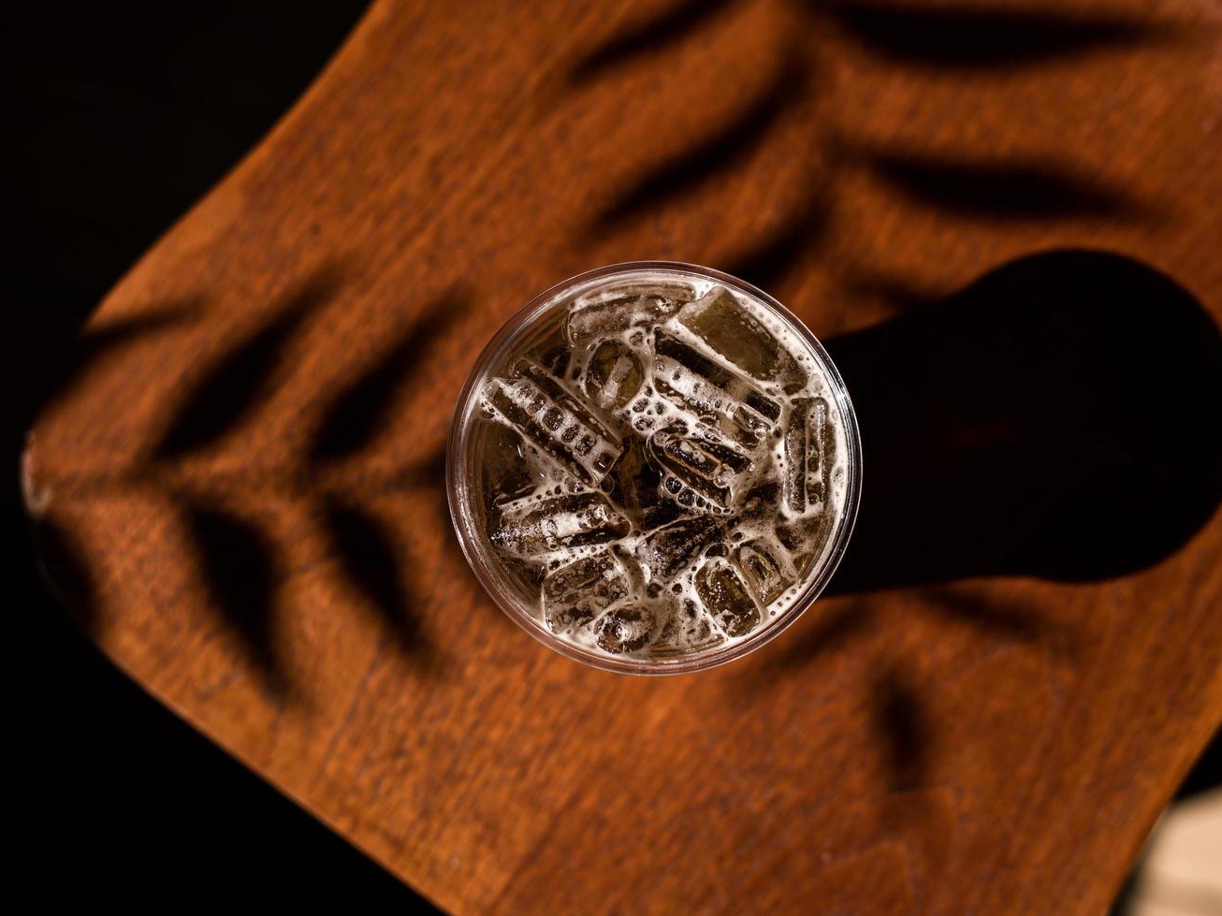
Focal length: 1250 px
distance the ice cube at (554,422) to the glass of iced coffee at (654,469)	24 mm
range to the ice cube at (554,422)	265 mm
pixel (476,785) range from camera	281 mm
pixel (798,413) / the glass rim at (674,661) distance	60 mm
